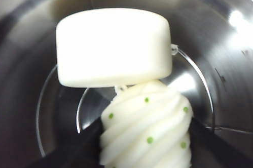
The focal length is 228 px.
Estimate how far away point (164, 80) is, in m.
0.138
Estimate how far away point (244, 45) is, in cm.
9.8
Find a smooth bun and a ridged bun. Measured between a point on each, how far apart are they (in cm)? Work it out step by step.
Smooth bun: pixel (113, 47), depth ≈ 10.2 cm
Ridged bun: pixel (147, 143), depth ≈ 9.7 cm
Gap across the image ≈ 4.4 cm
Depth gap = 10.2 − 9.7 = 0.5 cm
Total distance = √(gap across the image² + depth gap²) = √(4.4² + 0.5²) = 4.4 cm
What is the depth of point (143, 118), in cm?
10.1
